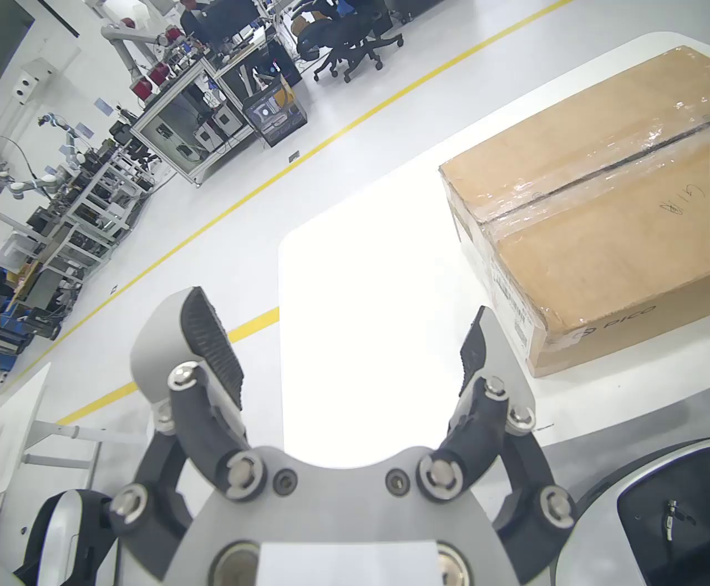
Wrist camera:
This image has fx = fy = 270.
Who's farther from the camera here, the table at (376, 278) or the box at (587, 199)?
table
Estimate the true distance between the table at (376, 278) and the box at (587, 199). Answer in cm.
23.0
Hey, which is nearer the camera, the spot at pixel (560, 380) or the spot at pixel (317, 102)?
spot at pixel (560, 380)
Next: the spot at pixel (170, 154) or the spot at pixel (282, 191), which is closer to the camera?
spot at pixel (282, 191)
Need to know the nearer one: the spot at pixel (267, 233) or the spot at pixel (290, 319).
spot at pixel (290, 319)
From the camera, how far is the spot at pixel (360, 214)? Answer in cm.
42.1
